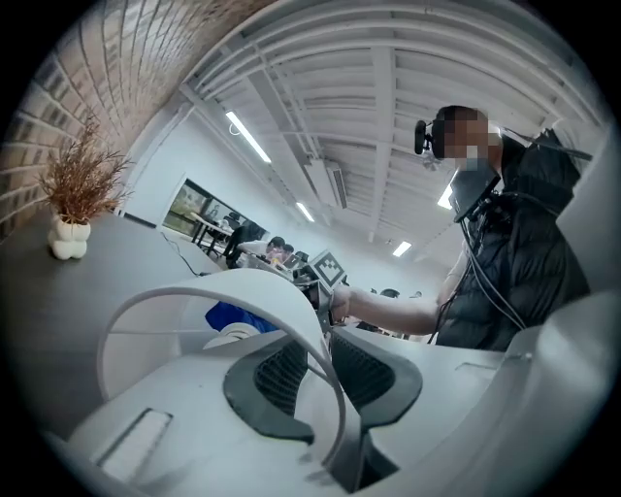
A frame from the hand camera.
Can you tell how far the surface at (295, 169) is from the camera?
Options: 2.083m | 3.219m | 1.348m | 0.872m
3.219m
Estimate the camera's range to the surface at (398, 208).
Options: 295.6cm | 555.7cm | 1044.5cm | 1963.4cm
295.6cm
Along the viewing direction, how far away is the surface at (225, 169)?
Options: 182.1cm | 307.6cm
307.6cm
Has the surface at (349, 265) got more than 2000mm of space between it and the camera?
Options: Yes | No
Yes
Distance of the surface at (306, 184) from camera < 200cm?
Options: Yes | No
No
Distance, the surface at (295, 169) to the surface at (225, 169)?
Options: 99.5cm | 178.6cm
178.6cm
